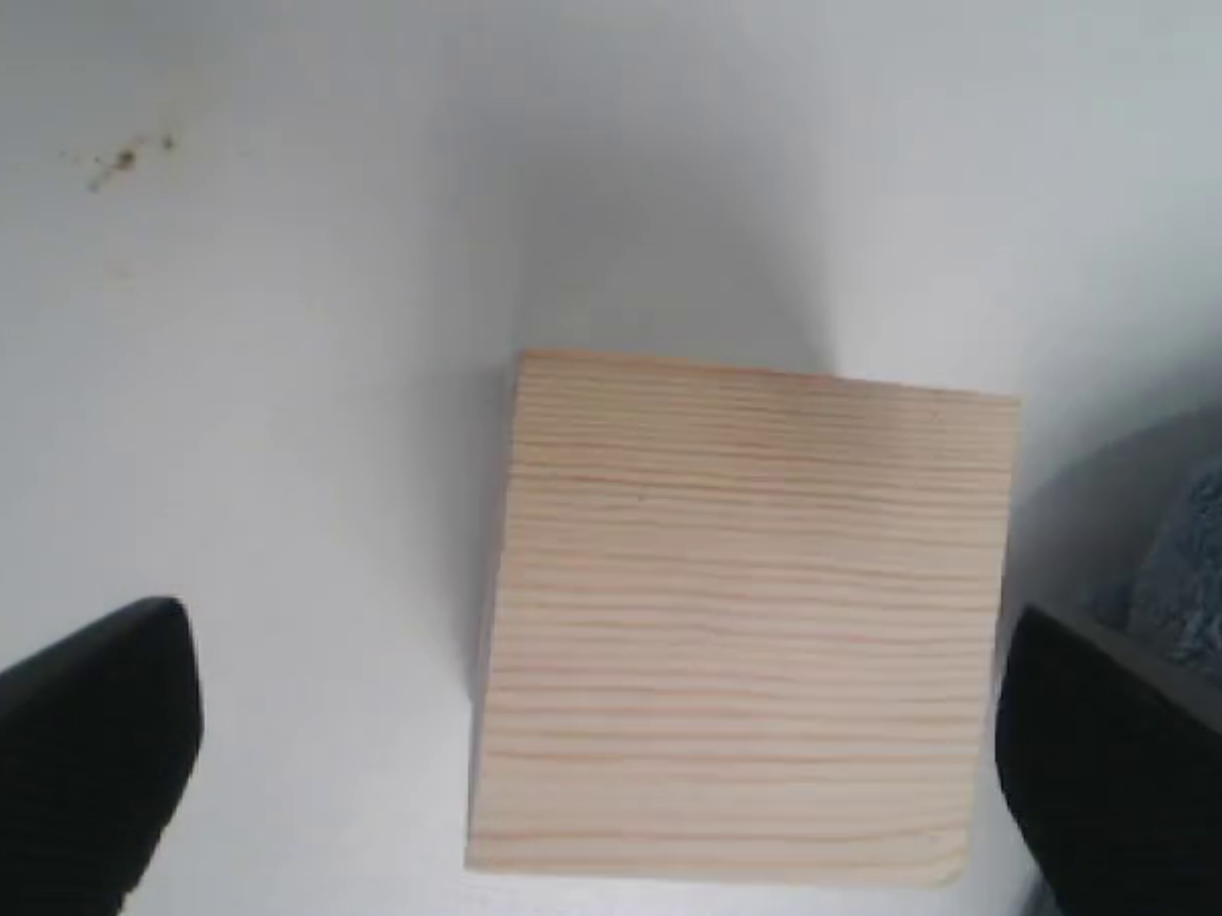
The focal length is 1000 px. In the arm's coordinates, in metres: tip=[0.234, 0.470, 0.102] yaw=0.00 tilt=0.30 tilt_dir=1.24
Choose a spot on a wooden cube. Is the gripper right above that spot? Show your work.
Wooden cube: pixel (742, 629)
Going straight down, the gripper lands at: (577, 657)
Error right in the image ≈ 0.025 m
Error up in the image ≈ 0.005 m
Image right, in the arm's axes = (cos(yaw), sin(yaw)) = (cos(0.00), sin(0.00)) = (1.000, 0.000)
Image up, in the arm's axes = (-sin(yaw), cos(yaw)) = (0.000, 1.000)
Move = error right × image right + error up × image up = 0.025 × (1.000, 0.000) + 0.005 × (0.000, 1.000) = (0.025, 0.005) m
New position = tip + move = (0.234, 0.470) + (0.025, 0.005) = (0.259, 0.475) m
Distance to move = √(0.025² + 0.005²) = 0.025 m
Lined up (within 0.02 m)? 0.025 ≥ 0.02, so no
